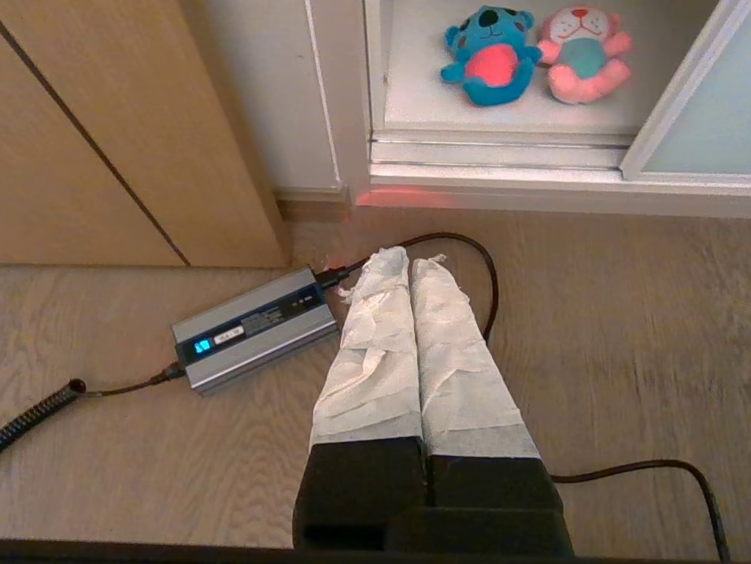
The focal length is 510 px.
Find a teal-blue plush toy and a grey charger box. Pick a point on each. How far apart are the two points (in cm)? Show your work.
Teal-blue plush toy: pixel (492, 68), depth ≈ 79.1 cm
Grey charger box: pixel (257, 328), depth ≈ 74.9 cm
Offset in the image plane ≈ 53.4 cm
Depth offset = 79.1 − 74.9 = 4.2 cm
Straight-line distance = √(offset in the image plane² + depth offset²) = √(53.4² + 4.2²) = 53.6 cm
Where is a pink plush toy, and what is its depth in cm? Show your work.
Pixel: (583, 40)
Opposite edges: (549, 65), (629, 37)
Apparent span = √((629 − 549)² + (65 − 37)²) = 85 px
Real span ≈ 12.7 cm
Depth = focal length × real span / apparent span = 510 × 12.7 / 85 = 76.2 cm
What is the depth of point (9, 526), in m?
0.714
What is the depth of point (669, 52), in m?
0.864
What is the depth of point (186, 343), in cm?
74.6
